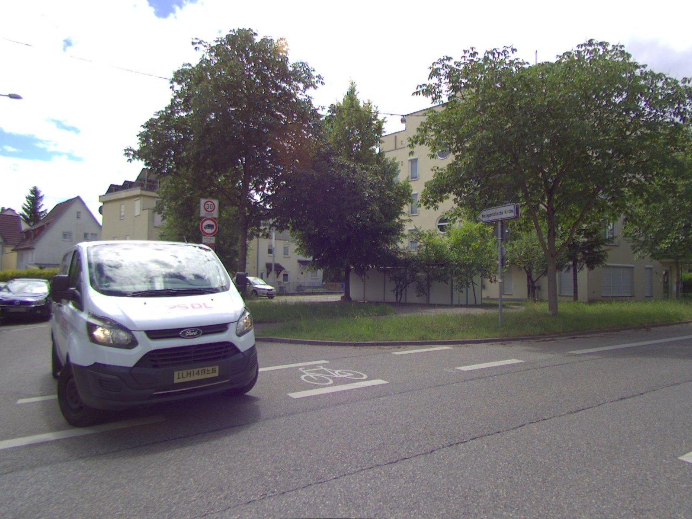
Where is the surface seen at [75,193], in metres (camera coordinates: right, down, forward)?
(-32.97, -7.78, 50.92)

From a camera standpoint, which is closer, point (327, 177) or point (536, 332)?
point (536, 332)

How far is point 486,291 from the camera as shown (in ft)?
103

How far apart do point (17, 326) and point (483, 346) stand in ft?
44.0

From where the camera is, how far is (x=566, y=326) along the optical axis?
11.4 metres

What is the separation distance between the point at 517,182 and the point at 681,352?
22.6ft

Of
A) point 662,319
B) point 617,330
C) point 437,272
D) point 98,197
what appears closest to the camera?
point 617,330

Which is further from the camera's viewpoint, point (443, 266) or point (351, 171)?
point (443, 266)

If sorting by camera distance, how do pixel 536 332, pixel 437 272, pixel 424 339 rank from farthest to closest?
pixel 437 272 → pixel 536 332 → pixel 424 339

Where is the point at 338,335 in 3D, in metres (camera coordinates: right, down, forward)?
(-0.18, 1.67, 9.74)

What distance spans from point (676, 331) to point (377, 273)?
1491 centimetres

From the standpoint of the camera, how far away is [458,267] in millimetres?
22827

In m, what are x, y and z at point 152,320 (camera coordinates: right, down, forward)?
(-1.92, 0.58, 4.18)

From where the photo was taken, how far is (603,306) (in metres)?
15.7

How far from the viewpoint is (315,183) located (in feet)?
48.9

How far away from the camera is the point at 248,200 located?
17.2 meters

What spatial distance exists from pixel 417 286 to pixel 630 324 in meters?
10.4

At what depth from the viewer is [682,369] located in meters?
6.60

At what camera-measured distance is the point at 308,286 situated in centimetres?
4461

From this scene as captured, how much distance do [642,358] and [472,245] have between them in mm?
14025

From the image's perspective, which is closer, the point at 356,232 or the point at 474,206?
the point at 474,206

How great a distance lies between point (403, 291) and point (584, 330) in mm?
12503

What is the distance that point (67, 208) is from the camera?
50.3 metres
